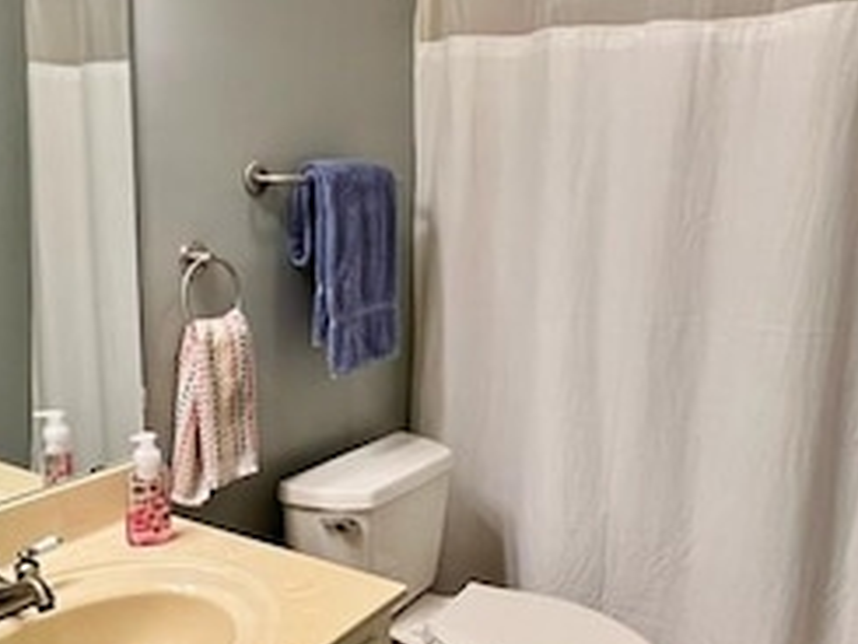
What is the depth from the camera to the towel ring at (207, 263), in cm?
159.3
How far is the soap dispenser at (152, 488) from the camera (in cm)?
140.4
